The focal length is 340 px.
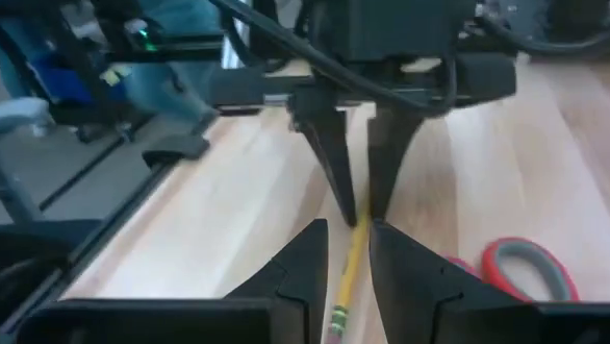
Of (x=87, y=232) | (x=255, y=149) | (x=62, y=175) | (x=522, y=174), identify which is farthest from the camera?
(x=62, y=175)

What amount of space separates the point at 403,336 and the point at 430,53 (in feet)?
0.399

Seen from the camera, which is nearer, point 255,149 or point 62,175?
point 255,149

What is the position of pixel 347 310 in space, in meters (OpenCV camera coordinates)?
(0.023, 0.073, 0.178)

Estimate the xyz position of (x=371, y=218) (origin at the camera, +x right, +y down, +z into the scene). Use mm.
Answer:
(44, 31, 222)

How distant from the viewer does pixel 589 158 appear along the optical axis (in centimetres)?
23.6

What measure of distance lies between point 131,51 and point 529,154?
54.4 centimetres

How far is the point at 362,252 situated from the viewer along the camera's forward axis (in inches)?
8.08

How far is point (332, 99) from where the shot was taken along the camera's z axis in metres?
0.187

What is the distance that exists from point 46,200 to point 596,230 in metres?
2.029

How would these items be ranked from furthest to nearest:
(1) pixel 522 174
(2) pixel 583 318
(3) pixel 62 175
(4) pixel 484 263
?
(3) pixel 62 175
(1) pixel 522 174
(4) pixel 484 263
(2) pixel 583 318

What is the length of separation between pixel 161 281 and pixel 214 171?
0.106 metres

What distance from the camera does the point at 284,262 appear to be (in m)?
0.073

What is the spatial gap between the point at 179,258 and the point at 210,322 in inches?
8.09

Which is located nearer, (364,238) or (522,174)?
(364,238)

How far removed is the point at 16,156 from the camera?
2.029 m

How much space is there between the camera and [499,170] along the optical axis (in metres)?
0.242

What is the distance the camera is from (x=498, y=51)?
37.3 centimetres

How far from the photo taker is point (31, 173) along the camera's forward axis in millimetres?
1856

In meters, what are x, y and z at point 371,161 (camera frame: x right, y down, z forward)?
(0.045, -0.007, 0.228)

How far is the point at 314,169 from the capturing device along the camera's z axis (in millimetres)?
273

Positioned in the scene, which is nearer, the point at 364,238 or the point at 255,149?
the point at 364,238

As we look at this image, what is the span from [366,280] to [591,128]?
0.753 ft
